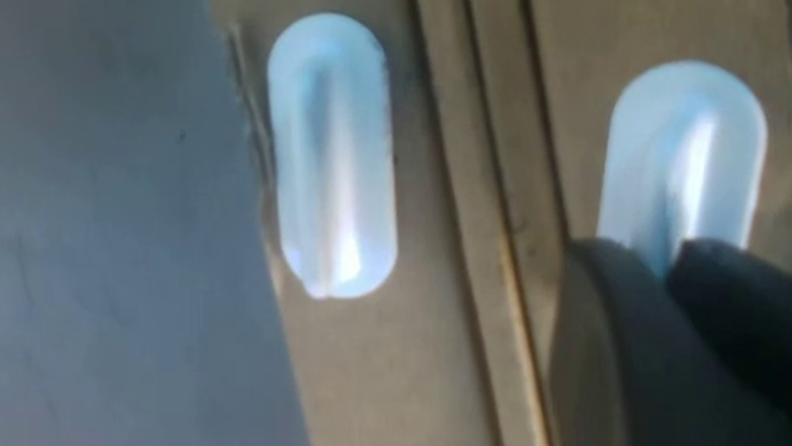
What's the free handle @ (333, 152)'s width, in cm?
I'd estimate 1.6 centimetres.
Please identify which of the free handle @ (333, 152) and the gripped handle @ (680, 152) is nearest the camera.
The nearer one is the gripped handle.
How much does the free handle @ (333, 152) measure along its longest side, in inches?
Roughly 1.6 inches.
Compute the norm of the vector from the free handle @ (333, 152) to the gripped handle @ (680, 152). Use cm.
It's about 4.3 centimetres.
